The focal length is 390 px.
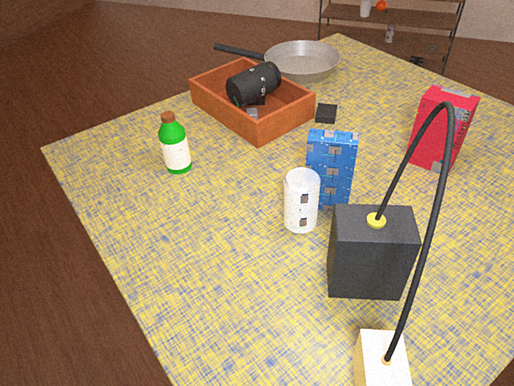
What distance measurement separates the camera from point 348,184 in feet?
2.46

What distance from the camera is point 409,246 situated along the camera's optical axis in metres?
0.56

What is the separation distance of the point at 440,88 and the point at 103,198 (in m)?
0.77

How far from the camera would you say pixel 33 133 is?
2.49 meters

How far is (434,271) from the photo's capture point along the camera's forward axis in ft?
2.29

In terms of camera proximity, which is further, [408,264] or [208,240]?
[208,240]

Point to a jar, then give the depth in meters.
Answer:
[253, 84], 0.972 meters

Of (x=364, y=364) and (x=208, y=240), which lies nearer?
(x=364, y=364)

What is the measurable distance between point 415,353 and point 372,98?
73.9 centimetres

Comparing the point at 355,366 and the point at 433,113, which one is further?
the point at 355,366

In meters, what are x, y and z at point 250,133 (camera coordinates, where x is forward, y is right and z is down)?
(0.965, -0.015, -0.146)

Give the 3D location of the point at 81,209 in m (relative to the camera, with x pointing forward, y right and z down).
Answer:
(0.849, -0.382, 0.036)

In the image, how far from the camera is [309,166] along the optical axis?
2.436 feet

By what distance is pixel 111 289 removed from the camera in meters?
1.64

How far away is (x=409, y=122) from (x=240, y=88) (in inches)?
17.76

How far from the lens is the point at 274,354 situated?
0.60m

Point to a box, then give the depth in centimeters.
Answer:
(332, 164), 72.6 centimeters

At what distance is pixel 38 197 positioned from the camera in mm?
2064

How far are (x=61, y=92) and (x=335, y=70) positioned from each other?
93.08 inches
